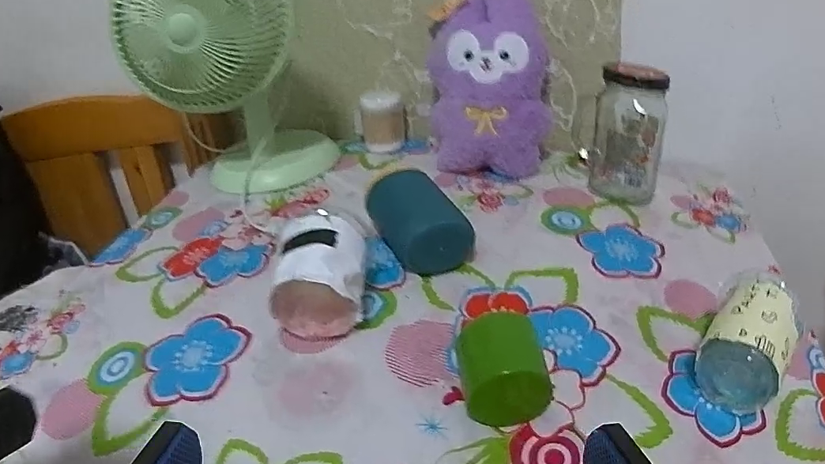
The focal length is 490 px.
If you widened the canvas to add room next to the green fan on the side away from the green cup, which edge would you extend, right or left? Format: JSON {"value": "left"}
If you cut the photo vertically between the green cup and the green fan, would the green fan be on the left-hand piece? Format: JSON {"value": "yes"}
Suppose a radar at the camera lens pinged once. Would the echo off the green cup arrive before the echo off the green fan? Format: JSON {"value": "yes"}
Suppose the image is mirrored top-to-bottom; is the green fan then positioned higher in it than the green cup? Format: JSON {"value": "no"}
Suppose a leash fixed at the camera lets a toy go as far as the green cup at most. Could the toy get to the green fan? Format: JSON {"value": "no"}
